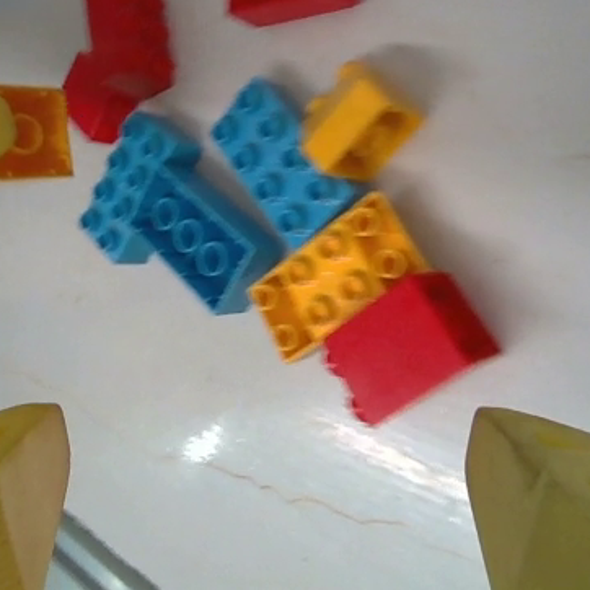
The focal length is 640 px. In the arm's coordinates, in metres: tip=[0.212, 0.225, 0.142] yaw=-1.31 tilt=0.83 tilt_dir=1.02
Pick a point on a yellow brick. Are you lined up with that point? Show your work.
Yellow brick: pixel (357, 123)
Going straight down, the gripper lands at: (518, 353)
Gap right in the image ≈ -0.038 m
Gap up in the image ≈ 0.071 m
Image right, in the arm's axes = (cos(yaw), sin(yaw)) = (cos(-1.31), sin(-1.31)) = (0.258, -0.966)
Image up, in the arm's axes = (-sin(yaw), cos(yaw)) = (0.966, 0.258)
Move = gap right × image right + gap up × image up = -0.038 × (0.258, -0.966) + 0.071 × (0.966, 0.258) = (0.059, 0.055) m
Target = tip + move = (0.212, 0.225) + (0.059, 0.055) = (0.271, 0.280) m
Length of the move = √(0.059² + 0.055²) = 0.081 m
Lined up (within 0.02 m)? 0.081 ≥ 0.02, so no
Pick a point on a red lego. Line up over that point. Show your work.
Red lego: pixel (419, 334)
Going straight down, the gripper lands at: (518, 353)
Gap right in the image ≈ -0.019 m
Gap up in the image ≈ 0.007 m
Image right, in the arm's axes = (cos(yaw), sin(yaw)) = (cos(-1.31), sin(-1.31)) = (0.258, -0.966)
Image up, in the arm's axes = (-sin(yaw), cos(yaw)) = (0.966, 0.258)
Move = gap right × image right + gap up × image up = -0.019 × (0.258, -0.966) + 0.007 × (0.966, 0.258) = (0.002, 0.020) m
Target = tip + move = (0.212, 0.225) + (0.002, 0.020) = (0.214, 0.245) m
Length of the move = √(0.002² + 0.020²) = 0.02010 m
Lined up before the move (within 0.02 m)? 0.02010 ≥ 0.02, so no
